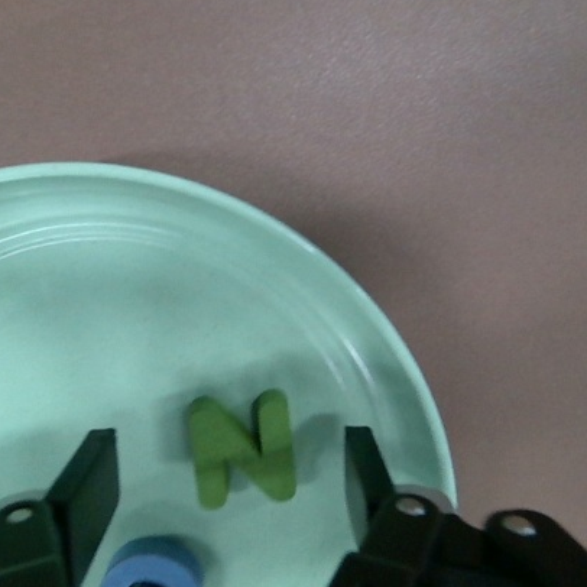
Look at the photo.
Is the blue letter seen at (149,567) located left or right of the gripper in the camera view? Left.
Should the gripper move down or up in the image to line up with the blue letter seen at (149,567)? Down.
